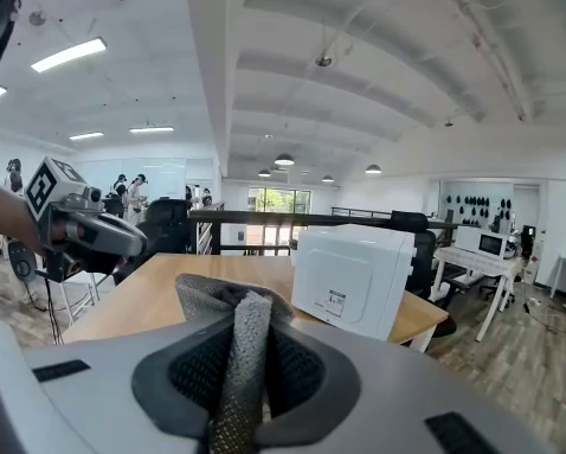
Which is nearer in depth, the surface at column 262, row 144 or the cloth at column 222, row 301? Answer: The cloth at column 222, row 301.
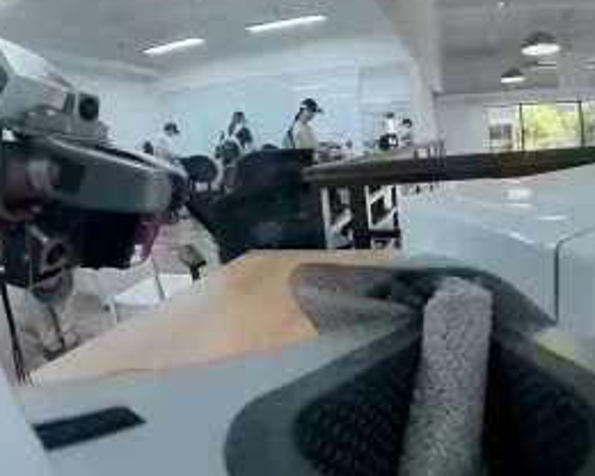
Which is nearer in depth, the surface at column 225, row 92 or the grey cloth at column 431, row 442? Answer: The grey cloth at column 431, row 442.
